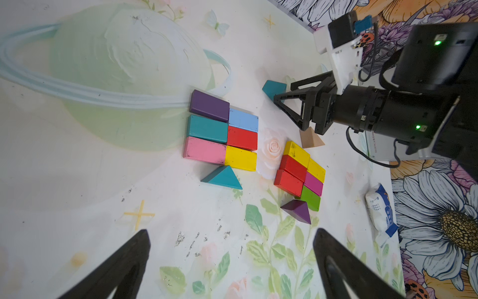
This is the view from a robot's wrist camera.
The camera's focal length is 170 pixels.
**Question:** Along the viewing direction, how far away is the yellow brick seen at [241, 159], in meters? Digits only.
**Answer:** 0.270

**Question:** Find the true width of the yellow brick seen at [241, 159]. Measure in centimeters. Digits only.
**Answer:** 2.9

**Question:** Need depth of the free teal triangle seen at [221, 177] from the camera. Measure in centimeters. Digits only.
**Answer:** 23.3

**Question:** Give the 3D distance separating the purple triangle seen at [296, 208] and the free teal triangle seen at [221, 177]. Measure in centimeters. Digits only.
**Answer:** 15.9

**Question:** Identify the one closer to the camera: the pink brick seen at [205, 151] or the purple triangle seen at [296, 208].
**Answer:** pink brick

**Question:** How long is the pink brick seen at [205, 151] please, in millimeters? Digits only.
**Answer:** 61

